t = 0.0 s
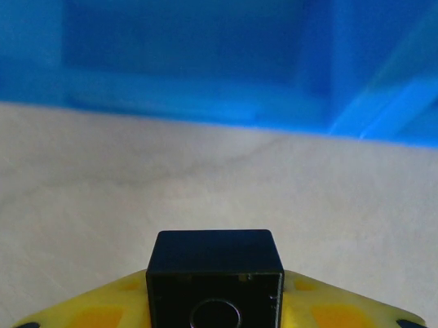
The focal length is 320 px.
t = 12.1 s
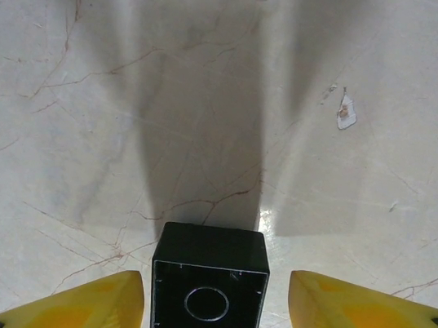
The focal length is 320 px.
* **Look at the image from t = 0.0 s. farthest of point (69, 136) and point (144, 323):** point (69, 136)
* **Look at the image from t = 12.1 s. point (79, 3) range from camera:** 3.4 in
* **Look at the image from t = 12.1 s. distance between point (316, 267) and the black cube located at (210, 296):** 1.7 in
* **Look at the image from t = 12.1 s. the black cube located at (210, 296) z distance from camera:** 3.6 in
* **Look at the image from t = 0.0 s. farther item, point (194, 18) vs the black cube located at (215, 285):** point (194, 18)
